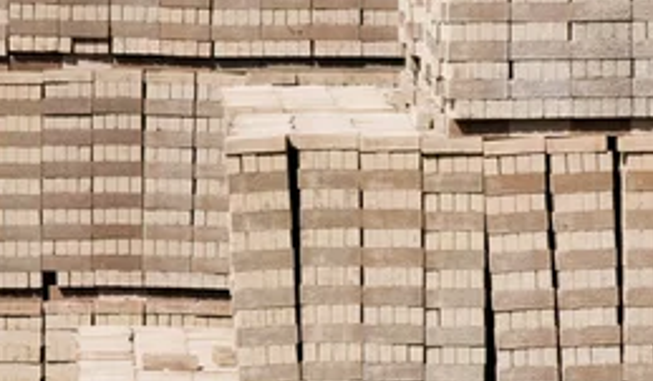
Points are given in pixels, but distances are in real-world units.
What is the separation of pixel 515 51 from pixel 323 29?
2688 mm

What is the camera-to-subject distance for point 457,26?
43.9 feet

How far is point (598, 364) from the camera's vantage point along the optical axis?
1336cm

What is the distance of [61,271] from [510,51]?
3256mm

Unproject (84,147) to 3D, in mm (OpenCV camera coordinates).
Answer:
(-1073, -190, 15812)

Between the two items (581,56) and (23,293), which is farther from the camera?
(23,293)

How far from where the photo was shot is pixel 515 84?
43.9ft

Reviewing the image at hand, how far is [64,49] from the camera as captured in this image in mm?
15968

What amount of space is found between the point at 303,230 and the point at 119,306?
276 centimetres

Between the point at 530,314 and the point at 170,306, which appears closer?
the point at 530,314

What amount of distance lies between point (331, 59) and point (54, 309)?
1.67 m

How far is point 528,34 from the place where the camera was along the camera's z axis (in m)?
13.4

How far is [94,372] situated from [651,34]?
269 cm

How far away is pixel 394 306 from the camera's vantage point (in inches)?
525

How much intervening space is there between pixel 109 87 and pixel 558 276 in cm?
317

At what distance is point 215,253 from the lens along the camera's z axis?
15895mm

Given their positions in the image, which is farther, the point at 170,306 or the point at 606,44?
the point at 170,306

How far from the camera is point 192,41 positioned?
15.9 meters

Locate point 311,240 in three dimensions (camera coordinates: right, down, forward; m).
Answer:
(-0.06, 0.19, 13.34)

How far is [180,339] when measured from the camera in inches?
592

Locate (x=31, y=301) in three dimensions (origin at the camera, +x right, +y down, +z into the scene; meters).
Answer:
(-1.32, 0.50, 15.91)
